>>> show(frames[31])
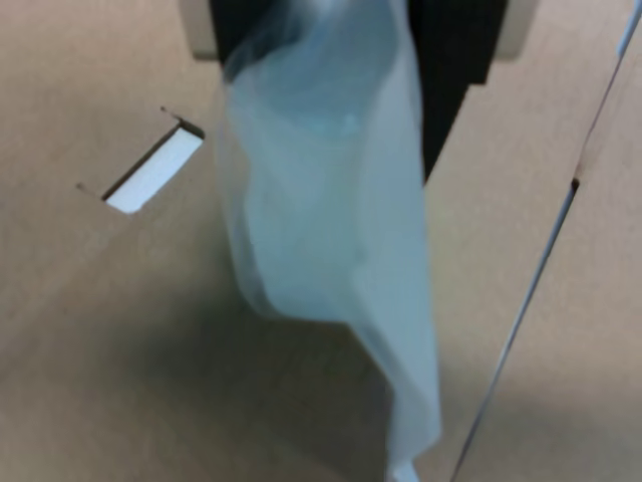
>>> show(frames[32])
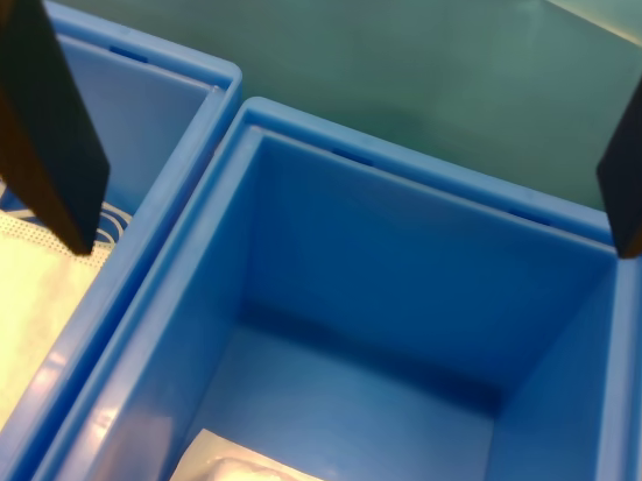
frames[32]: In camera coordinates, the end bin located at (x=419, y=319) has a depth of 33 cm.
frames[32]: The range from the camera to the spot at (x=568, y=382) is 26 cm.
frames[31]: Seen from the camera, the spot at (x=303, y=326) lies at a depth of 11 cm.
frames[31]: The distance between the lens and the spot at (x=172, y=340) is 11 cm.
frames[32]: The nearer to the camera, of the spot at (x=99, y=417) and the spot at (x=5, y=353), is the spot at (x=99, y=417).
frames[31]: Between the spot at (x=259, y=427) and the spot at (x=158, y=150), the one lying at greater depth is the spot at (x=158, y=150).
